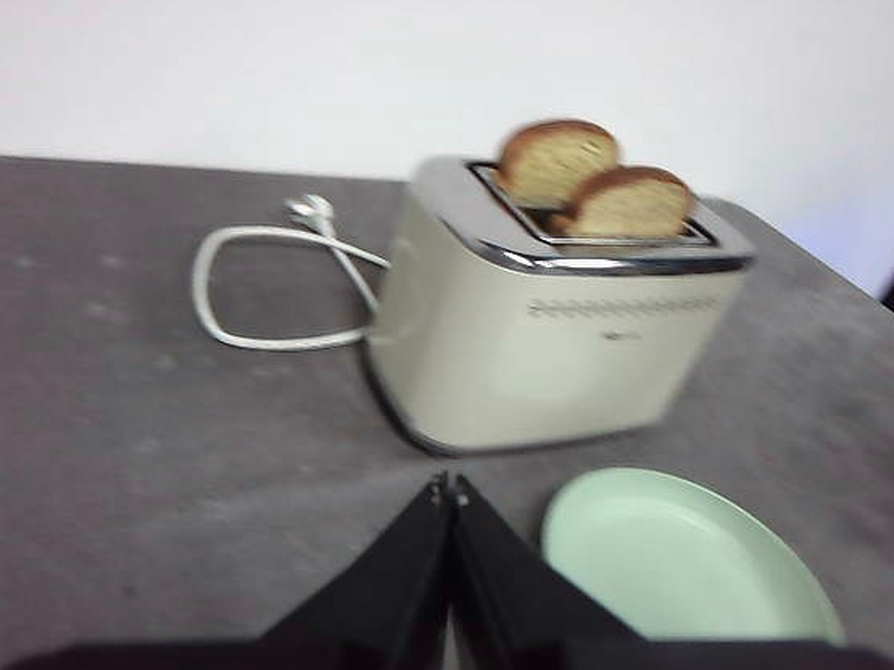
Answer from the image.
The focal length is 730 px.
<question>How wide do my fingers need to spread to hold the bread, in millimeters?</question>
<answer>48 mm.</answer>
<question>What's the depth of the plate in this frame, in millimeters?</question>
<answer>508 mm.</answer>
